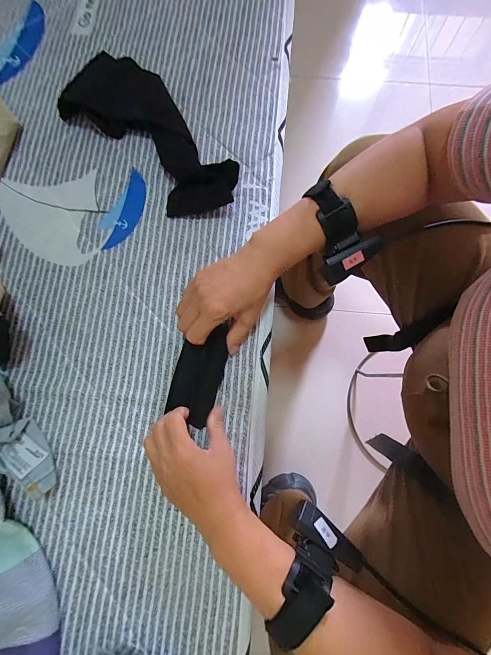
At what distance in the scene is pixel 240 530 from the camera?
0.880ft

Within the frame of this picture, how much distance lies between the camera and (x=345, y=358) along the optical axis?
0.810m

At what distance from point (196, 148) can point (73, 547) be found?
485 mm

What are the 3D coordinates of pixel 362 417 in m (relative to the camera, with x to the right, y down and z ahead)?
(0.291, 0.223, 0.750)

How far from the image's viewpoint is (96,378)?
34.9 centimetres

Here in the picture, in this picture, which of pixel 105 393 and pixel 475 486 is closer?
pixel 475 486

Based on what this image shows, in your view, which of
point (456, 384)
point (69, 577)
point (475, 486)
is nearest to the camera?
point (475, 486)

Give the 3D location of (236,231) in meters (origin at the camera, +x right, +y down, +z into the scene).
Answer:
(-0.011, -0.122, 0.383)

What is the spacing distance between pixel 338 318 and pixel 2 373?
0.713 metres

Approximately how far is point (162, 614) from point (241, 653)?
84 millimetres

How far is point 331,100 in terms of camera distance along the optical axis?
1.154 metres

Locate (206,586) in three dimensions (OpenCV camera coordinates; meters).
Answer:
(-0.039, 0.260, 0.302)

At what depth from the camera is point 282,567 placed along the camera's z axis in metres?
0.256

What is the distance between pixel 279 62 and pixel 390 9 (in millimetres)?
2274

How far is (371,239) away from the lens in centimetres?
32.9

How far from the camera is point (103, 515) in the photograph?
1.047 ft

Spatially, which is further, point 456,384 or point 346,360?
point 346,360

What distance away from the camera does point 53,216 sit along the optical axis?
392mm

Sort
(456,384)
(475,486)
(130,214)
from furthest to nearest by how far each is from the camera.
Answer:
(130,214)
(456,384)
(475,486)

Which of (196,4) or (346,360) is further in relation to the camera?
(346,360)

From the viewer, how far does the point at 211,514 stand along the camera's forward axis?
0.893 ft

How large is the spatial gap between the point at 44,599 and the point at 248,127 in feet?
1.932

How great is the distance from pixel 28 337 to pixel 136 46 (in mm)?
454
